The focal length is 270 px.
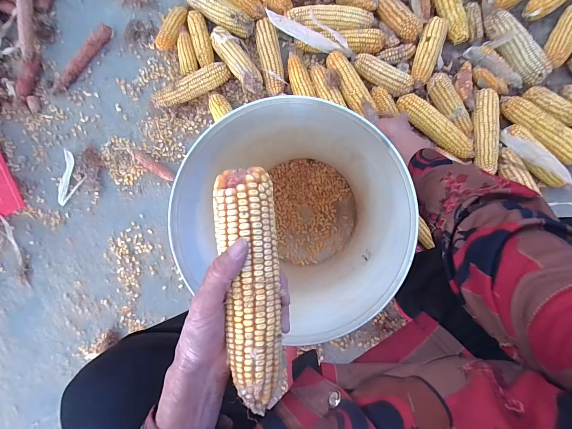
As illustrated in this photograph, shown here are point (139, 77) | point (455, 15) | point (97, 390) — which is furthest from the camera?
point (139, 77)

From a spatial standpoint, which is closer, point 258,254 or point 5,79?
point 258,254

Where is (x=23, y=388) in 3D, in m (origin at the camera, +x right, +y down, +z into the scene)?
(-0.716, 0.476, 0.749)

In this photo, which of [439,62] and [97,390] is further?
[439,62]

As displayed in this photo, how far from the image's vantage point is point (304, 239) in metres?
0.672

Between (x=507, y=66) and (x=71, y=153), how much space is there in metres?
1.068

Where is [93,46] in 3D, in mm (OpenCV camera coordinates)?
(-490, -426, 697)

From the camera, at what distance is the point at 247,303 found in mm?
215

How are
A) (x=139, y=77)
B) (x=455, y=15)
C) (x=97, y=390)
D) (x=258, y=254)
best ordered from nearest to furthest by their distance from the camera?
(x=258, y=254) → (x=97, y=390) → (x=455, y=15) → (x=139, y=77)

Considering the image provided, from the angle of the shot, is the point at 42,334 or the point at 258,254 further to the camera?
the point at 42,334

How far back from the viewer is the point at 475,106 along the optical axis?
2.006ft

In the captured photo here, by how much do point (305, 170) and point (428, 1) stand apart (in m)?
0.456

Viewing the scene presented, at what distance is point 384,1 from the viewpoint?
0.619 m

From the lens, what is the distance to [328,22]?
617mm

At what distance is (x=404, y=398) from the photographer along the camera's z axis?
0.202m

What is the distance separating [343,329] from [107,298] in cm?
68.3

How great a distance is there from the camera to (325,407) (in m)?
0.232

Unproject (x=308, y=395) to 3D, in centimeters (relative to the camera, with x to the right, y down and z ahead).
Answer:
(2.0, 16.4, 24.9)

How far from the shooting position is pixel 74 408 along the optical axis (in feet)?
0.885

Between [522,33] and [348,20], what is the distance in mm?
362

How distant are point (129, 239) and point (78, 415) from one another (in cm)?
50.9

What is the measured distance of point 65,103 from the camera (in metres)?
0.722

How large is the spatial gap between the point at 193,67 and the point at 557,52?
0.815 meters
